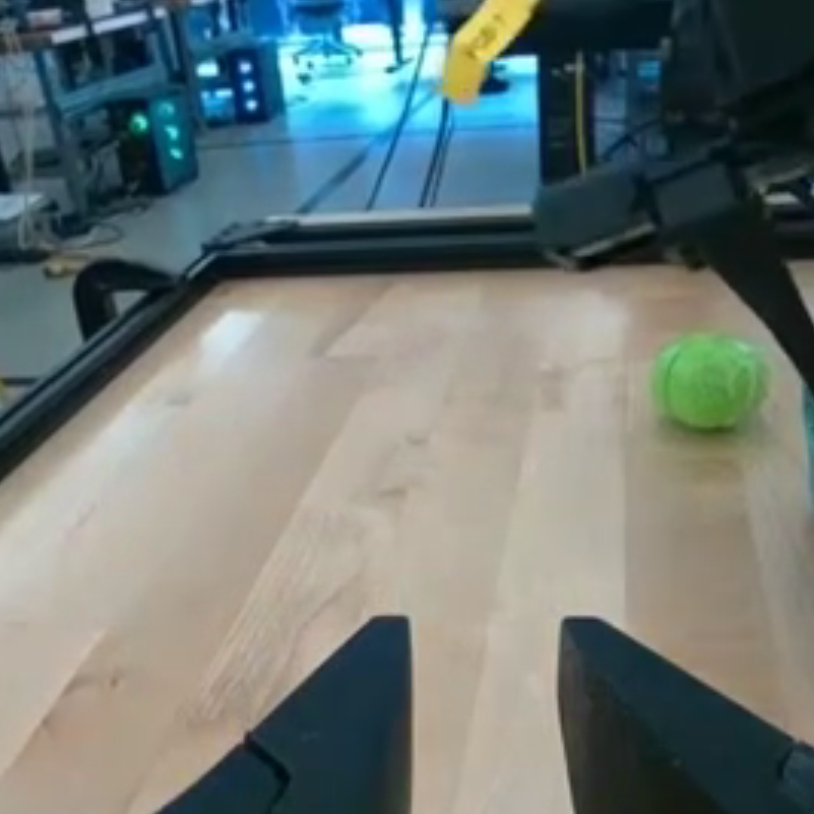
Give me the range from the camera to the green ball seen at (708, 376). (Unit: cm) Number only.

43.1

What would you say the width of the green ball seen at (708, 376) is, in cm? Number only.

4.8

